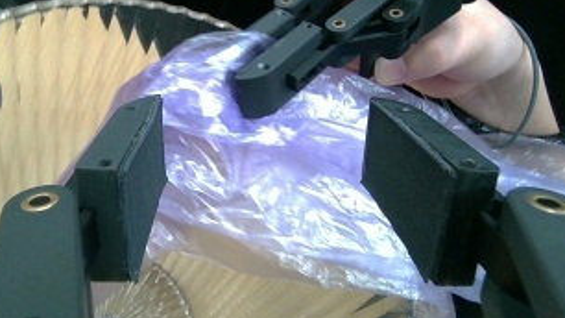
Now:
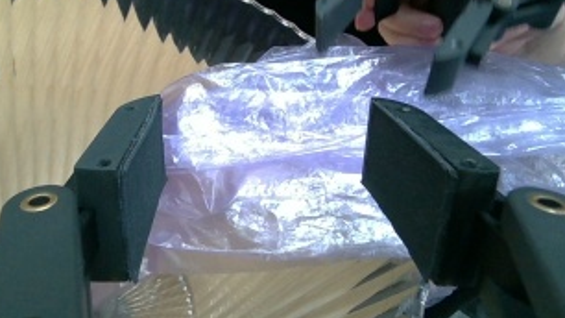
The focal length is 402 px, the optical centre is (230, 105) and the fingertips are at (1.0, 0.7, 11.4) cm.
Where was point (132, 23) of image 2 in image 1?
[133, 49]
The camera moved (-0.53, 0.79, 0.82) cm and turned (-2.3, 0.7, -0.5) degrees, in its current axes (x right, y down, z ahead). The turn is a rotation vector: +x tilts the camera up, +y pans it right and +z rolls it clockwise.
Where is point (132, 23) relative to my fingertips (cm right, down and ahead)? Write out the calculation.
Same point in image 1: (133, 49)
Lens distortion: small, but the parallax is too slight for a reliable depth
Depth: about 22.7 cm
Right of the camera = (x - centre x) * depth / focal length = (132 - 230) * 22.7 / 402 = -5.5 cm
Down from the camera = (y - centre y) * depth / focal length = (23 - 105) * 22.7 / 402 = -4.6 cm
From the fingertips = (right, down, depth) - fingertips = (-5.5, -4.6, 22.7) - (1.0, 0.7, 11.4) = (-6.5, -5.3, 11.3) cm
Between the fingers? no
